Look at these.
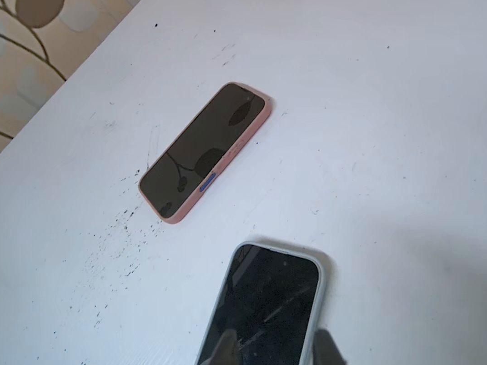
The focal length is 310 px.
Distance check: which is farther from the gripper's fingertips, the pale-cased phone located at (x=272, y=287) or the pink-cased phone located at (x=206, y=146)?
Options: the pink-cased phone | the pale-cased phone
the pink-cased phone
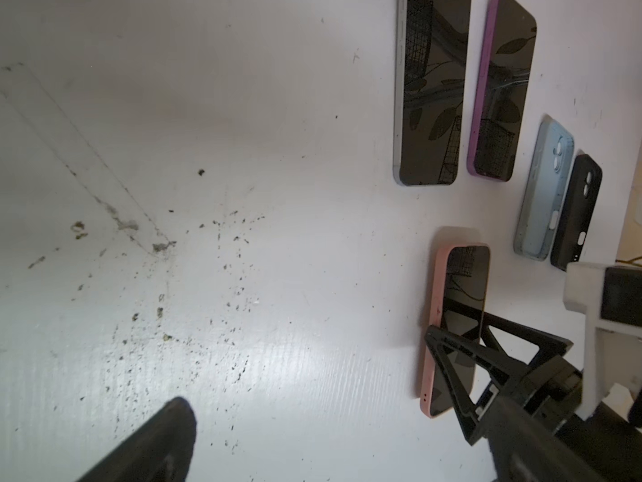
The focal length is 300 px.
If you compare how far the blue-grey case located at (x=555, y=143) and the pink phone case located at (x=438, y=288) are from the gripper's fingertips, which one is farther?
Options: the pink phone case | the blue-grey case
the blue-grey case
